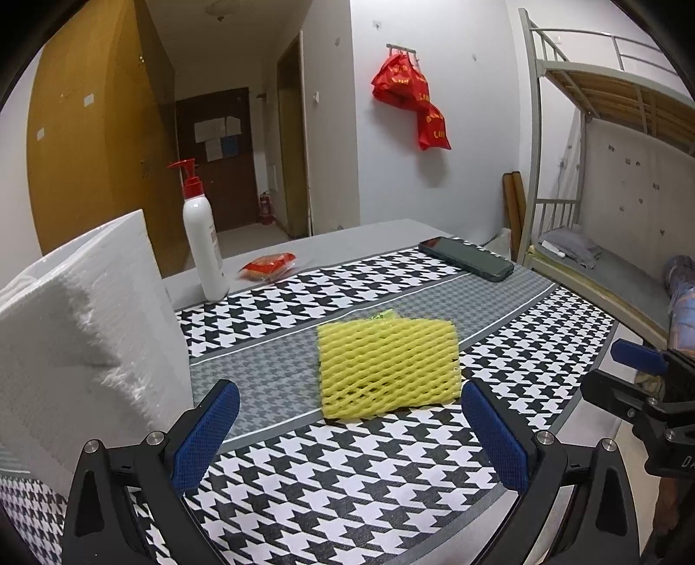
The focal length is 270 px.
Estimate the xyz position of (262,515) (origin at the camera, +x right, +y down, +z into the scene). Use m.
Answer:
(-0.055, 0.134, 0.122)

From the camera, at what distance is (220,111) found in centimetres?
259.1

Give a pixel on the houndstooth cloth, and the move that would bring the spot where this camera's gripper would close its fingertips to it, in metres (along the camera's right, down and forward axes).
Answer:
(348, 478), offset (-0.001, 0.080, 0.017)

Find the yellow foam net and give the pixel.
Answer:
(388, 368)

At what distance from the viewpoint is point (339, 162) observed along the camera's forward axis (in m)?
1.418

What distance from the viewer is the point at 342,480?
0.146 meters

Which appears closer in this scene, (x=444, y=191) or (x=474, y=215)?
(x=444, y=191)

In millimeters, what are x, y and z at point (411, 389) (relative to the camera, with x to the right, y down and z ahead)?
(47, 65, 190)

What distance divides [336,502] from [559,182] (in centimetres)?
243.6

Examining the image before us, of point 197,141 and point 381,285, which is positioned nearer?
point 381,285

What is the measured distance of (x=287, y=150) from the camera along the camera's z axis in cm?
236.3

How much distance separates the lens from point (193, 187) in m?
0.280

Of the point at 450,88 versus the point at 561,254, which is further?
the point at 450,88

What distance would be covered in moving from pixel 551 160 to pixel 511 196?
1.699 feet

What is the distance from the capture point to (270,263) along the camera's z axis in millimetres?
384

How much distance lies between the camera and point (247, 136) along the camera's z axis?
2.948 m

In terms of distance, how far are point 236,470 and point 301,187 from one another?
2.799 metres

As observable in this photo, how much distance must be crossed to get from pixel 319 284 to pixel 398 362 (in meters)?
0.205

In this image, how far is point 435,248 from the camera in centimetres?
43.3
